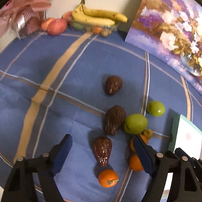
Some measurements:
**What distance is pixel (44, 59) from the camera at? Round it.**
Approx. 21 cm.

**How far does pixel (149, 116) lie from the point of view of this shot? Round it.**
Approx. 20 cm.

**depth of pixel (160, 84)
Round it.**
Approx. 25 cm.

**Depth reading at pixel (176, 117)? Round it.**
Approx. 20 cm.

**What is the distance between the camera and pixel (86, 105)? Round it.**
Approx. 19 cm.

